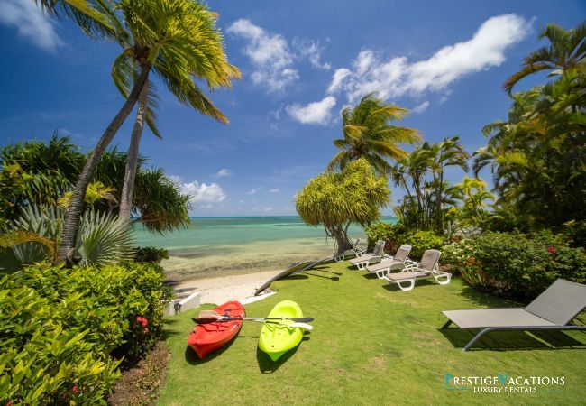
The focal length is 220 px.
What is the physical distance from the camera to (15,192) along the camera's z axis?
13.0ft

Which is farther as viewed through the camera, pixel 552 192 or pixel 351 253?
pixel 351 253

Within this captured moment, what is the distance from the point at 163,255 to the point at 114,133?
7311 mm

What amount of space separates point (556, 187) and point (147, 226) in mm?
16083

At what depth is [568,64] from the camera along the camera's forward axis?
938cm

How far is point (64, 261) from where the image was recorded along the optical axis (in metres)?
4.40

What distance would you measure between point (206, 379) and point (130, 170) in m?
6.38

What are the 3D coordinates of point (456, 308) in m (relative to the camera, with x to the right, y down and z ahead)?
(4.32, 2.77, 5.75)

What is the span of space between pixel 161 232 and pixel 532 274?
13.4 m

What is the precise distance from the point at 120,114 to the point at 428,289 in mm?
10448

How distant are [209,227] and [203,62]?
69.5 m

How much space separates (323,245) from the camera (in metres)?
27.0

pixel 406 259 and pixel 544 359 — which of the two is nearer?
pixel 544 359

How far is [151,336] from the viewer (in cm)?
441

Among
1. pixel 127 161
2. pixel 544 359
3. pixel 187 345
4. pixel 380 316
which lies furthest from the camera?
pixel 127 161

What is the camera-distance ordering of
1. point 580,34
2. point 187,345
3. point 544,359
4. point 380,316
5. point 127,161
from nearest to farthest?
point 544,359
point 187,345
point 380,316
point 127,161
point 580,34

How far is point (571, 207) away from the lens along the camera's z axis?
22.6ft

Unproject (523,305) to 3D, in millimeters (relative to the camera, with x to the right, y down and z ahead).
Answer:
(5859, 2603, 5535)

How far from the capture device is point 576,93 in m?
6.26

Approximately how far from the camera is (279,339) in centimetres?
402

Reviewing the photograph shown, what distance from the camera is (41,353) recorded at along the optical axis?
1663 mm

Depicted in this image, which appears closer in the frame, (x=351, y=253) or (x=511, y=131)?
(x=511, y=131)

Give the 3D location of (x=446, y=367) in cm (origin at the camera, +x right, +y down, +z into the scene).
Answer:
(247, 264, 350)
